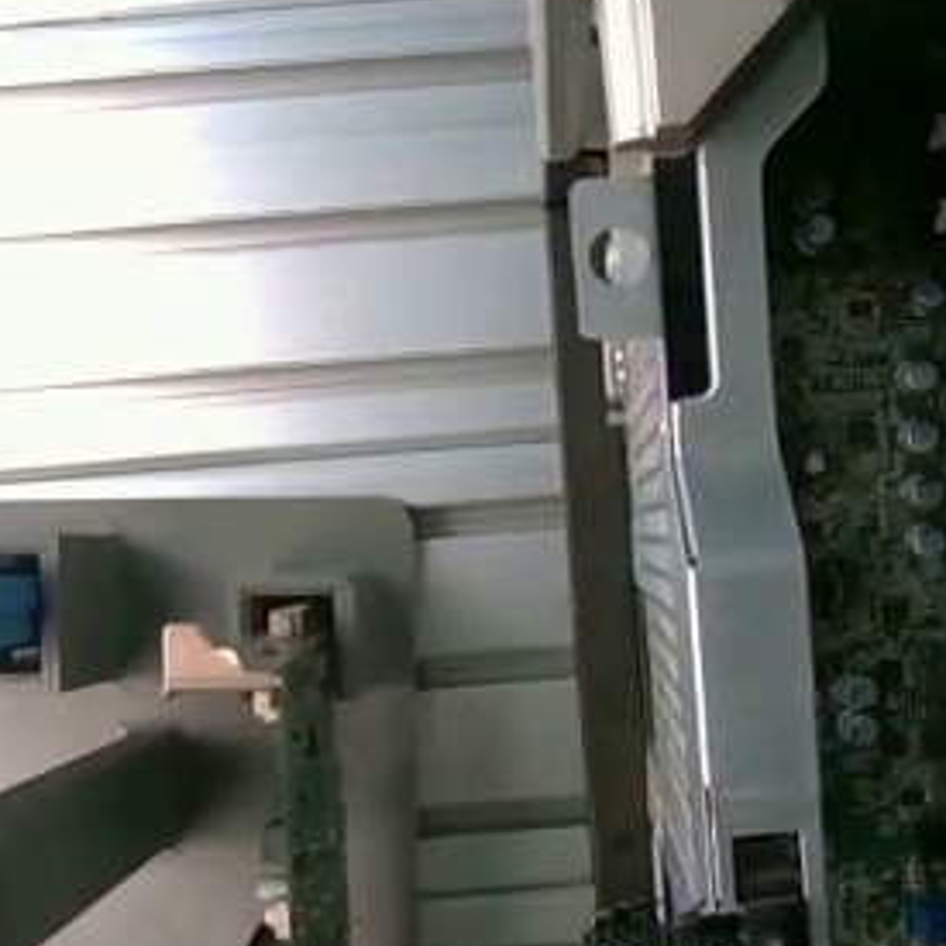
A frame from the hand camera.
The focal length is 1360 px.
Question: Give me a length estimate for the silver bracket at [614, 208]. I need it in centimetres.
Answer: 2.5

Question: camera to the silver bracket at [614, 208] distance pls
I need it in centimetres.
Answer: 20.5

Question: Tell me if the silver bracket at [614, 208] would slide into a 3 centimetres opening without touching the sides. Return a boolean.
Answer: True

